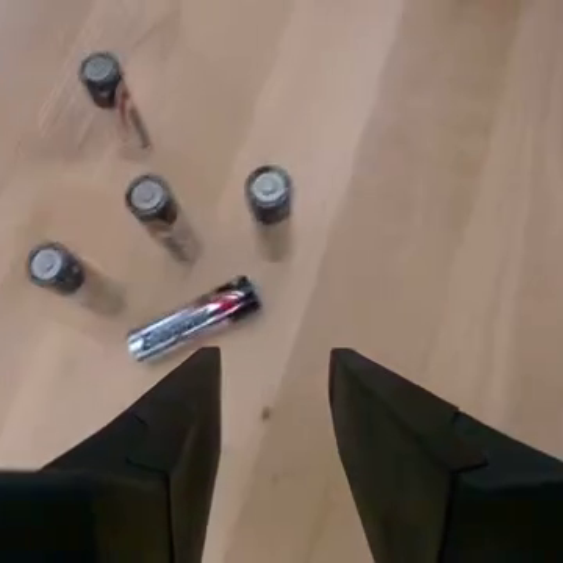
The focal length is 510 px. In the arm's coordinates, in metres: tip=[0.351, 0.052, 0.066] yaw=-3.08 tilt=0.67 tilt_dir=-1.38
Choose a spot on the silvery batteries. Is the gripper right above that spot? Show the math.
Silvery batteries: pixel (186, 322)
Where the gripper would land: (285, 406)
Offset right in the image ~ -0.035 m
Offset up in the image ~ 0.028 m
Image right, in the arm's axes = (cos(yaw), sin(yaw)) = (cos(-3.08), sin(-3.08)) = (-0.998, -0.062)
Image up, in the arm's axes = (-sin(yaw), cos(yaw)) = (0.062, -0.998)
Move = offset right * image right + offset up * image up = -0.035 * (-0.998, -0.062) + 0.028 * (0.062, -0.998) = (0.037, -0.026) m
Target = tip + move = (0.351, 0.052) + (0.037, -0.026) = (0.388, 0.026) m
Distance to move = sqrt(0.037**2 + (-0.026)**2) = 0.045 m
Lined up (within 0.02 m)? 0.045 >= 0.02, so no
